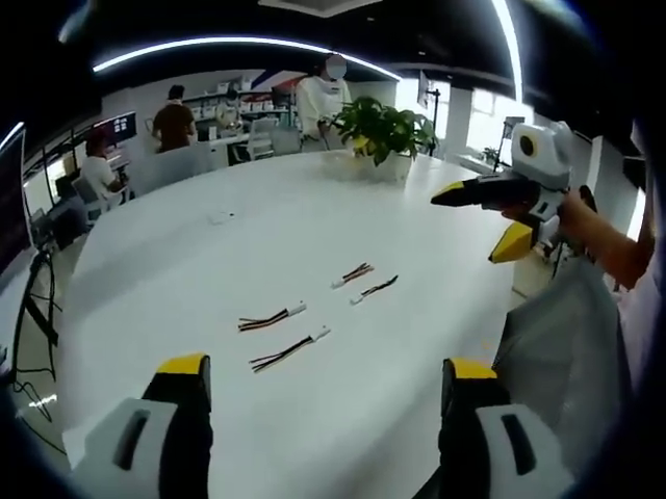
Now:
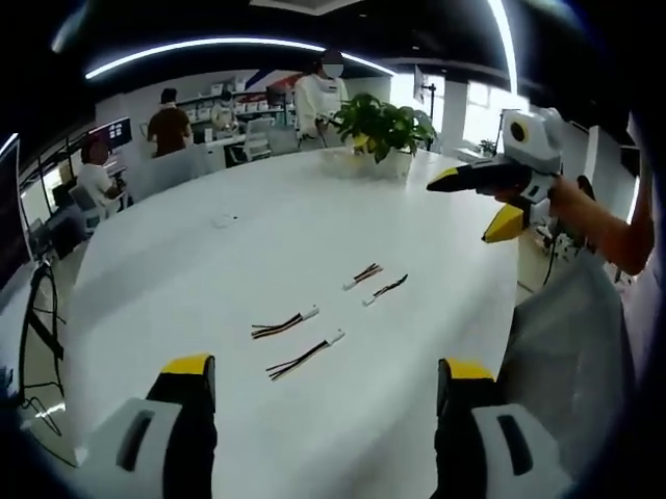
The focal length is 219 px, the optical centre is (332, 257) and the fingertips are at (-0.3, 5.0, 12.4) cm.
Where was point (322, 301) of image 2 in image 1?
[310, 298]
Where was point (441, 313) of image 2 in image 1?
[432, 316]
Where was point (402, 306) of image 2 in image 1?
[391, 306]
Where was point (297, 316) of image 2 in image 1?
[283, 311]
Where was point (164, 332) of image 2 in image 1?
[157, 323]
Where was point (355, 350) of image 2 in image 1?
[342, 348]
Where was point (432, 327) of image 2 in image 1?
[421, 330]
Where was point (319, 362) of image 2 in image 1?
[305, 357]
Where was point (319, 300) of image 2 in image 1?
[307, 297]
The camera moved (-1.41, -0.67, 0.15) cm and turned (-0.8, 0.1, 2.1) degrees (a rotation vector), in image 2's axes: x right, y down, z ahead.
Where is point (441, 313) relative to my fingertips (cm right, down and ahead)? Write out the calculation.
Same point in image 1: (432, 316)
Lens distortion: too large to triangulate
Depth by eye ≈ 27.4 cm
Right of the camera ≈ 15.4 cm
Down from the camera ≈ 7.9 cm
Offset = (right, down, depth) − fingertips = (15.4, 7.9, 27.4) − (-0.3, 5.0, 12.4) = (15.7, 2.9, 15.0) cm
Between the fingers? no
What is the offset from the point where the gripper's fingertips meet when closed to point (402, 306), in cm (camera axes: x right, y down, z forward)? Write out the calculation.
Same point in image 1: (391, 306)
Lens distortion: too large to triangulate
Depth by eye ≈ 28.7 cm
Right of the camera ≈ 9.6 cm
Down from the camera ≈ 6.7 cm
Offset = (right, down, depth) − fingertips = (9.6, 6.7, 28.7) − (-0.3, 5.0, 12.4) = (9.9, 1.7, 16.3) cm
Between the fingers? no
